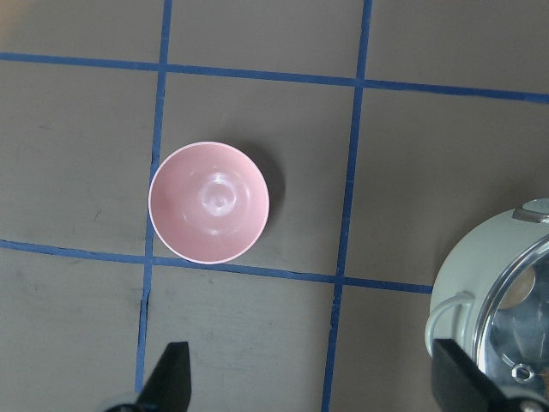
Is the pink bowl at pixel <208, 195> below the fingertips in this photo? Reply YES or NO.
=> NO
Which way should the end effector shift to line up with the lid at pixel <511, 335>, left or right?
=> right
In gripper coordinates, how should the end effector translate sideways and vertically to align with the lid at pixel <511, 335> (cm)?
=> 24.6 cm to the right, 11.2 cm down
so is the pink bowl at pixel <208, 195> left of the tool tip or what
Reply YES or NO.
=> YES
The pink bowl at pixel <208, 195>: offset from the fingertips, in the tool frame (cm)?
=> 9.5 cm to the left, 3.8 cm up, 32.6 cm forward
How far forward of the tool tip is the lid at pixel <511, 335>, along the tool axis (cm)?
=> about 26.4 cm
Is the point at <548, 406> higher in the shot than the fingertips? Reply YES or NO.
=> NO
